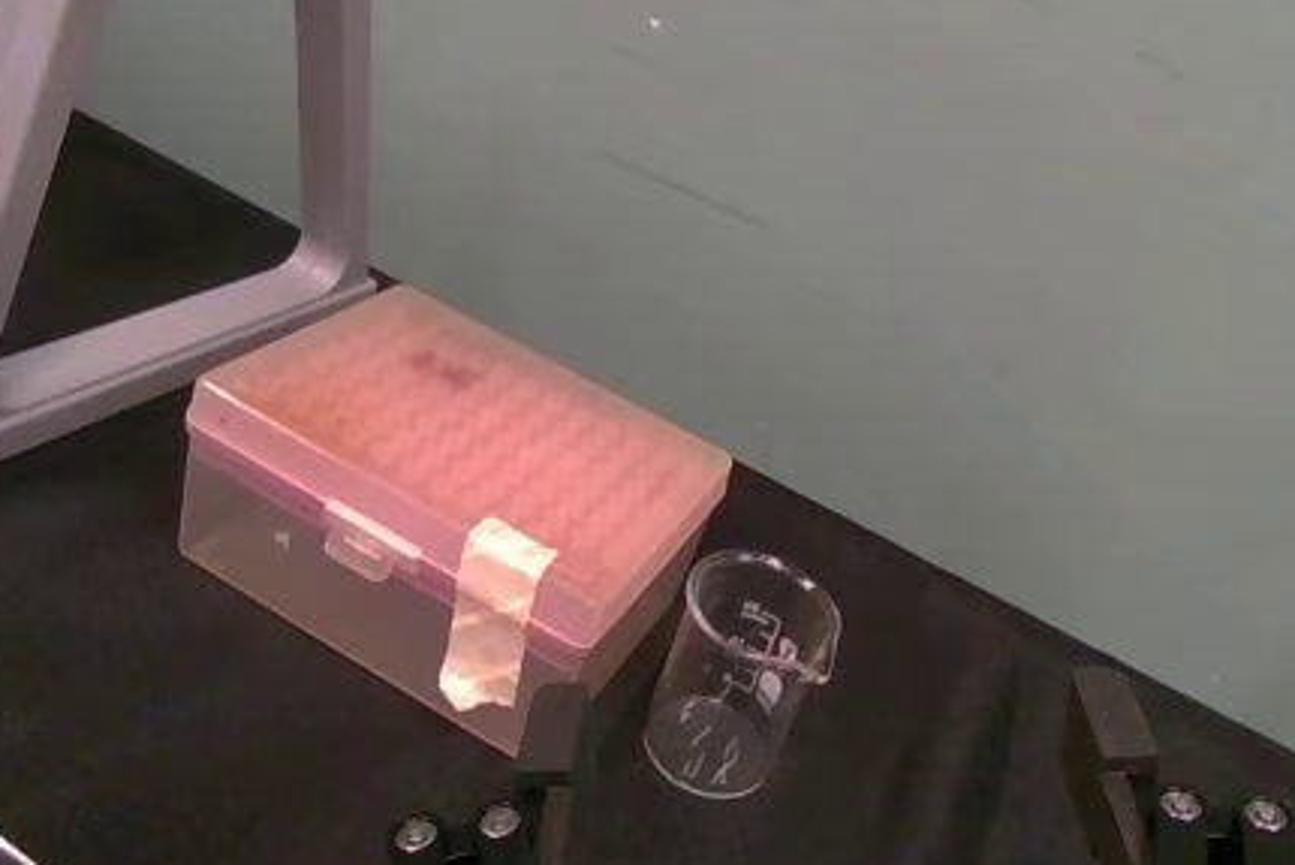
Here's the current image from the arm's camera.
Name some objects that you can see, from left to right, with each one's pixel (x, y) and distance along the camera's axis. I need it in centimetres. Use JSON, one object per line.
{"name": "clear container", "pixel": [341, 474], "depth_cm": 27.3}
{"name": "clear container", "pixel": [757, 634], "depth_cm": 30.4}

